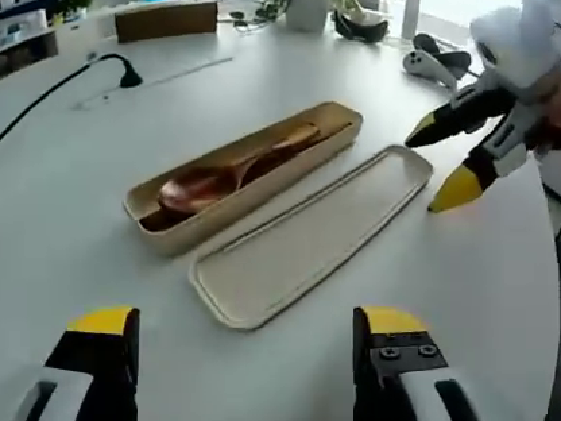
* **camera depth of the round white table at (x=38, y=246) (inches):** 6
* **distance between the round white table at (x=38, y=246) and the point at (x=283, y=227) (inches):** 7
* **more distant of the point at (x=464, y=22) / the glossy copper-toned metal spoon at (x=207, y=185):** point at (x=464, y=22)
